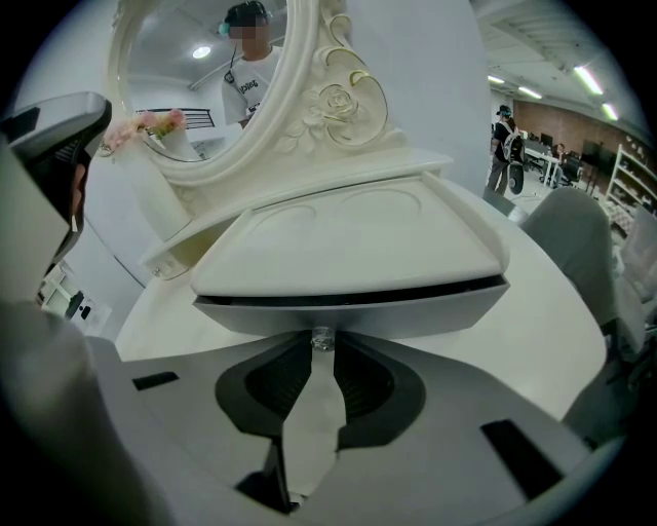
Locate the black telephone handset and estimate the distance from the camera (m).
no black telephone handset visible

Locate the drawer with one point.
x=431, y=309

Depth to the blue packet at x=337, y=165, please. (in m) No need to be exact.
blue packet not found

